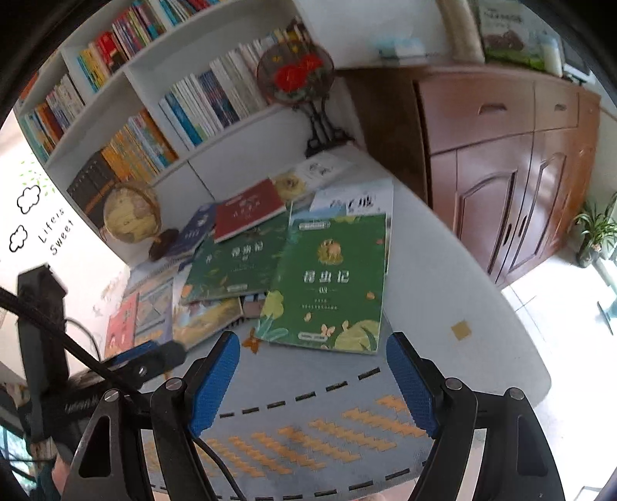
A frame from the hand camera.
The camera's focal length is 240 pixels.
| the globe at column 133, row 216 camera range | 19.2 inches |
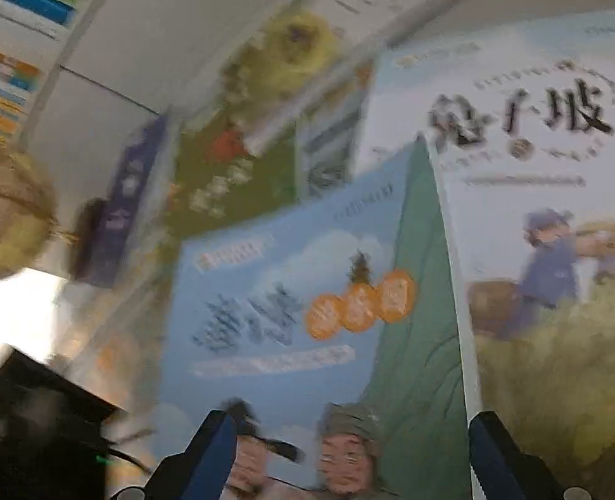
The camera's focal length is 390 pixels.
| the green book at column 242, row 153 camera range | 11.1 inches |
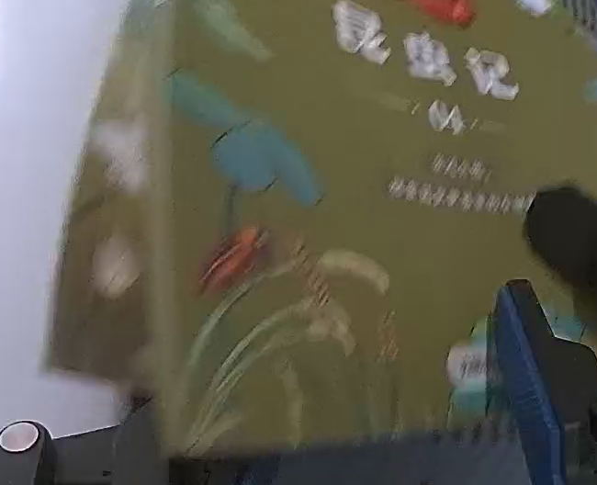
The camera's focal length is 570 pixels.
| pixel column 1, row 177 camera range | 6.5 inches |
